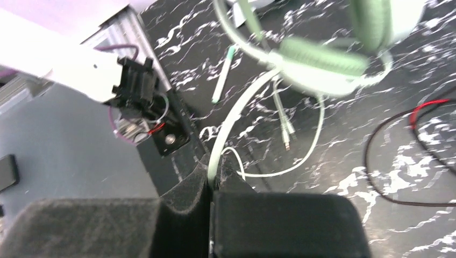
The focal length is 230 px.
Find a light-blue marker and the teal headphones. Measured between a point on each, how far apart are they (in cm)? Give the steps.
Light-blue marker: pixel (227, 64), depth: about 47.2 cm
Teal headphones: pixel (322, 70), depth: about 23.6 cm
Difference in the image plane: about 12.3 cm
Depth difference = 47.2 - 23.6 = 23.6 cm
Distance = sqrt(difference in the image plane^2 + depth difference^2) = sqrt(12.3^2 + 23.6^2) = 26.6 cm
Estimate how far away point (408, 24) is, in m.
0.209
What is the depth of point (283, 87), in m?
0.434
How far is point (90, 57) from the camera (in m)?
0.321
